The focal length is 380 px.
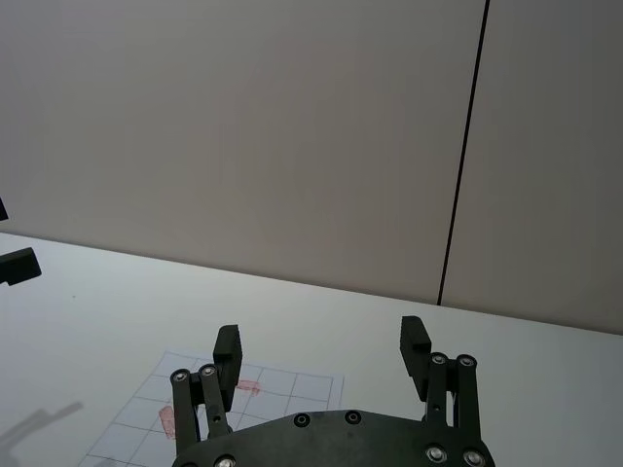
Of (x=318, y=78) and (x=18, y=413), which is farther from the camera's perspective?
(x=318, y=78)

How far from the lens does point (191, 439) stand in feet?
0.380

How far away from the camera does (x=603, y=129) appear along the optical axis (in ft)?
1.323

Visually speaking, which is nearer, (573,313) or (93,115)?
(573,313)

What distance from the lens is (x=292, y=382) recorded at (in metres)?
0.404

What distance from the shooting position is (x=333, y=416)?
0.347 feet

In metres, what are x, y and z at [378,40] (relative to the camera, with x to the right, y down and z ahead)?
(0.077, -0.220, 0.433)

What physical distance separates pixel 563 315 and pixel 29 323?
0.679m

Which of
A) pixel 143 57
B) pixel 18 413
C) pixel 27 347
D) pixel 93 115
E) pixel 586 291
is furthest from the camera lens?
pixel 93 115

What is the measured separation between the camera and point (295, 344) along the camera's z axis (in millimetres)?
457

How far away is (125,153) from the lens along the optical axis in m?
0.589

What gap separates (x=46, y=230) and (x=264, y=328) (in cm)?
49.1

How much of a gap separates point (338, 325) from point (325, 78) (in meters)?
0.308

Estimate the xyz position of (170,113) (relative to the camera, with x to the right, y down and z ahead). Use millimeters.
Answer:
(-199, -171, 542)

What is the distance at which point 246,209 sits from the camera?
0.567 metres

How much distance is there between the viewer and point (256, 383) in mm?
402

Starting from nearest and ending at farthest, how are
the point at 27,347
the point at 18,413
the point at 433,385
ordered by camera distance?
1. the point at 433,385
2. the point at 18,413
3. the point at 27,347

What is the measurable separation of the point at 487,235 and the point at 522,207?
0.052m

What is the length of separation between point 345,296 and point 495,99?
31.1 cm

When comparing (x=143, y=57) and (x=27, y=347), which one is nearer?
(x=27, y=347)

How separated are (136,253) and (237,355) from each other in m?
0.564

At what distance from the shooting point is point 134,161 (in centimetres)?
59.0

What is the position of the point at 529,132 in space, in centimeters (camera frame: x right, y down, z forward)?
(24.4, -11.3, 42.5)
